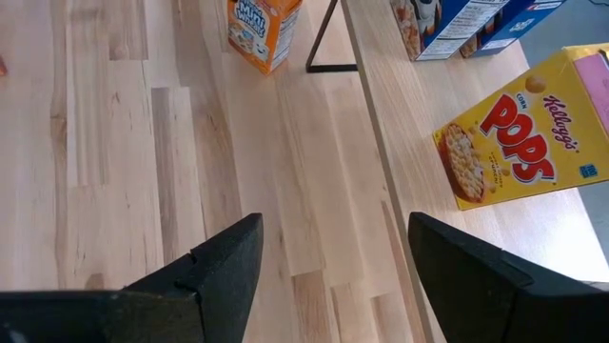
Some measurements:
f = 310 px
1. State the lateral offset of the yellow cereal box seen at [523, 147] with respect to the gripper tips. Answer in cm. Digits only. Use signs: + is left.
-12.5
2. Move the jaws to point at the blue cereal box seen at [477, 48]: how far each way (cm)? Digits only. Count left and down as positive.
(-14.9, -6.4)
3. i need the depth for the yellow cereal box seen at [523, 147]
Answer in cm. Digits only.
19.5
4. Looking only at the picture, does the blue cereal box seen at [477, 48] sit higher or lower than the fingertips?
higher
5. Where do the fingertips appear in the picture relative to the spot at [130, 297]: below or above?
above
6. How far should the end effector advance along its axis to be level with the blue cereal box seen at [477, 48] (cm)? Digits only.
22.0
